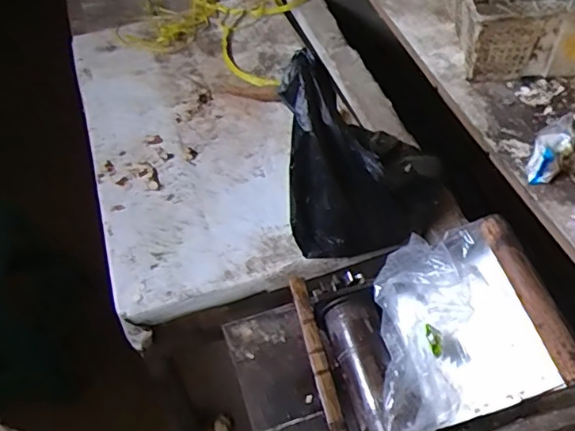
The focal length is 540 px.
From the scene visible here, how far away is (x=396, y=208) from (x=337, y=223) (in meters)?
0.097

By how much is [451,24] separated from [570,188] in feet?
1.673

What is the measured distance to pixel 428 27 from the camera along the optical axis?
1.268m

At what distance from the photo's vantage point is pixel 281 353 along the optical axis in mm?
800

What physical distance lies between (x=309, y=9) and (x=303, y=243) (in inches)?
28.24

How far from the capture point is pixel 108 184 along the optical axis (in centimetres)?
106.9

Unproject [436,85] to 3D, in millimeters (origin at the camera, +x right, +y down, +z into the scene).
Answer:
(321, -280, 1175)

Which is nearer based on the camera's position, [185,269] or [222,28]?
[185,269]

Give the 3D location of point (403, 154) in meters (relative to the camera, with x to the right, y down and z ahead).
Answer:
(0.171, -0.089, 0.800)

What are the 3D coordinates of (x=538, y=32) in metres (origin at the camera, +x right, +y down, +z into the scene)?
(0.478, -0.348, 1.036)

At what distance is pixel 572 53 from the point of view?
107.7cm

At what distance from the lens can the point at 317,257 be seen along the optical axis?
3.000 feet

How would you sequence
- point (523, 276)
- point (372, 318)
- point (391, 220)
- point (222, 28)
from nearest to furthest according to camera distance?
point (523, 276)
point (372, 318)
point (391, 220)
point (222, 28)

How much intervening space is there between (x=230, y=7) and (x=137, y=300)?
896mm

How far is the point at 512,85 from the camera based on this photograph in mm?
1115

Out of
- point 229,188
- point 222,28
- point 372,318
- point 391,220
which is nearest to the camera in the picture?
point 372,318

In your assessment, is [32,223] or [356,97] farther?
[32,223]

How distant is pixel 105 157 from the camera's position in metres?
1.116

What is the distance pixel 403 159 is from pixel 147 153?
55.7 centimetres

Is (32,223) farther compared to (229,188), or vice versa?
(32,223)

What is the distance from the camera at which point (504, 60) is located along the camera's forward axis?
1.090 m

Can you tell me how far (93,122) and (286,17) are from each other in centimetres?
55.4

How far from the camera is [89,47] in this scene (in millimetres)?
1376
